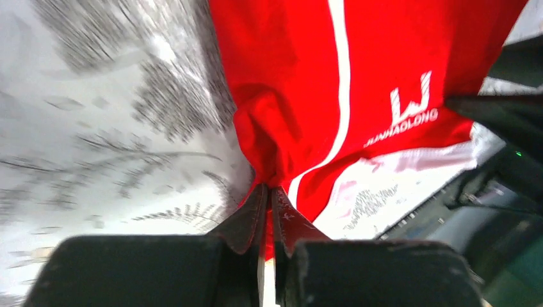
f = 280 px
In which lateral direction, left or right, does the red cloth at (x=417, y=38) sit relative to the gripper?
right
How far is the red cloth at (x=417, y=38) in front of your fingers, counting only the direction they point in mm?
68
